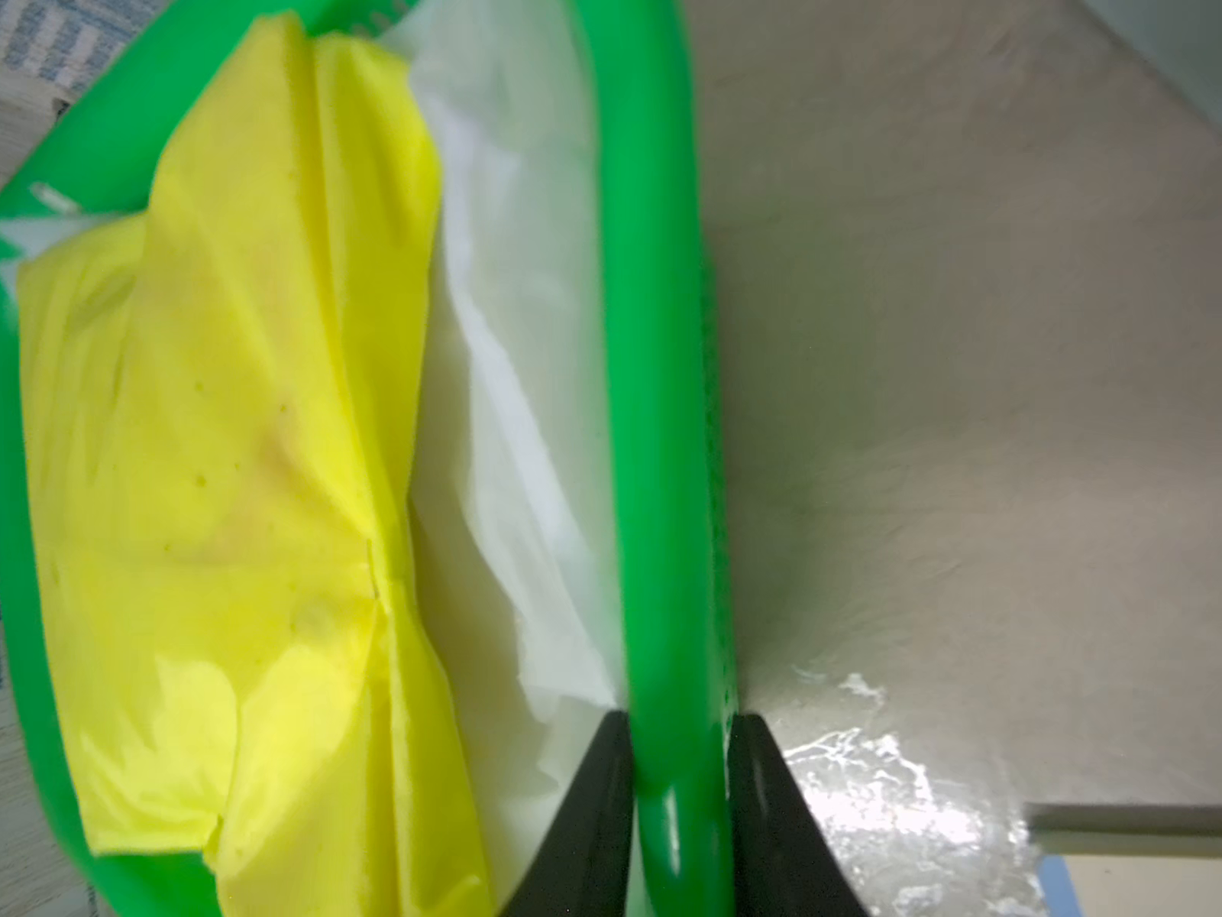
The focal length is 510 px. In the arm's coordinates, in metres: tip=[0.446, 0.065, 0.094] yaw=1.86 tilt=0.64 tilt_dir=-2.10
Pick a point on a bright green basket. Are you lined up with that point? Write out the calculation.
Bright green basket: pixel (94, 160)
Spot straight below the gripper: (688, 748)
Error right in the picture: about -0.180 m
Error up in the picture: about 0.130 m
Picture right, in the arm's axes = (cos(yaw), sin(yaw)) = (cos(1.86), sin(1.86)) = (-0.285, 0.958)
Picture up, in the arm's axes = (-sin(yaw), cos(yaw)) = (-0.958, -0.285)
Move = error right * picture right + error up * picture up = -0.180 * (-0.285, 0.958) + 0.130 * (-0.958, -0.285) = (-0.073, -0.209) m
Goal = tip + move = (0.446, 0.065) + (-0.073, -0.209) = (0.373, -0.144) m
Length of the move = sqrt((-0.073)^2 + (-0.209)^2) = 0.221 m
Lined up (within 0.02 m)? 0.221 >= 0.02, so no
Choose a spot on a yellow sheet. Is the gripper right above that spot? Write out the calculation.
Yellow sheet: pixel (221, 326)
Spot straight below the gripper: (688, 748)
Error right in the picture: about -0.090 m
Error up in the picture: about 0.075 m
Picture right, in the arm's axes = (cos(yaw), sin(yaw)) = (cos(1.86), sin(1.86)) = (-0.285, 0.958)
Picture up, in the arm's axes = (-sin(yaw), cos(yaw)) = (-0.958, -0.285)
Move = error right * picture right + error up * picture up = -0.090 * (-0.285, 0.958) + 0.075 * (-0.958, -0.285) = (-0.046, -0.108) m
Goal = tip + move = (0.446, 0.065) + (-0.046, -0.108) = (0.400, -0.043) m
Length of the move = sqrt((-0.046)^2 + (-0.108)^2) = 0.117 m
Lined up (within 0.02 m)? 0.117 >= 0.02, so no
